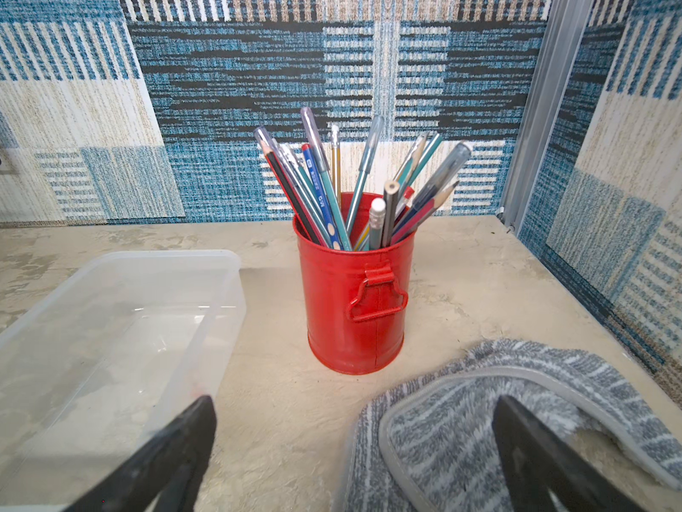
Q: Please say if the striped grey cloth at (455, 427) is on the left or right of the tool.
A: Right
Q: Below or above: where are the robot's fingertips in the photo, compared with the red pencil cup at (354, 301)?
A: Below
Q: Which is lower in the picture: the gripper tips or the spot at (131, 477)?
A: The spot at (131, 477)
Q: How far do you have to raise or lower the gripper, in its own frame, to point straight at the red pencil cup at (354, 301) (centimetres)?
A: 2.7 cm down
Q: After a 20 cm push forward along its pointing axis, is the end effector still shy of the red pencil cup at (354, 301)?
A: No
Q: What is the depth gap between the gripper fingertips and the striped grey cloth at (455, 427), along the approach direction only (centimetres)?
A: 5.4 cm
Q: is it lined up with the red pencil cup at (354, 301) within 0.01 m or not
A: No
